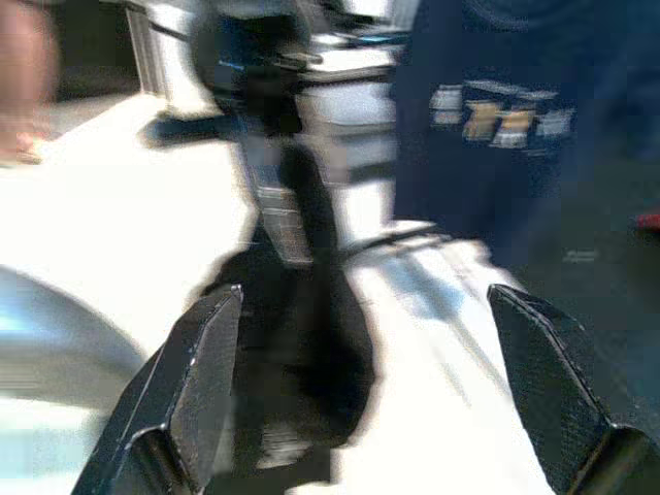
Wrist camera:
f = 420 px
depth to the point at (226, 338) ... 3.9 in.
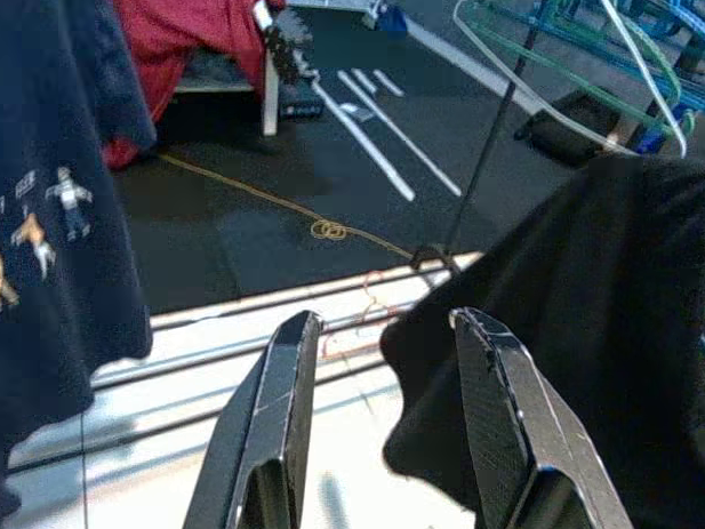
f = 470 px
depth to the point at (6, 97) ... 14.0 in.
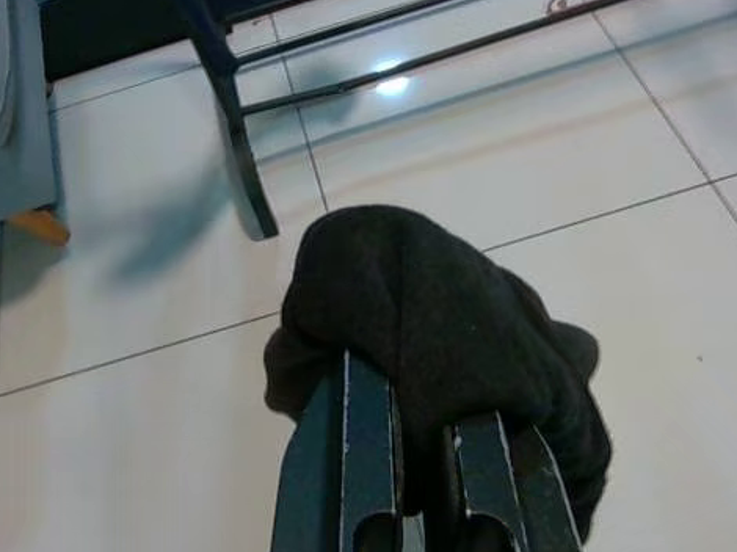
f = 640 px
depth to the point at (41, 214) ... 35.8 in.
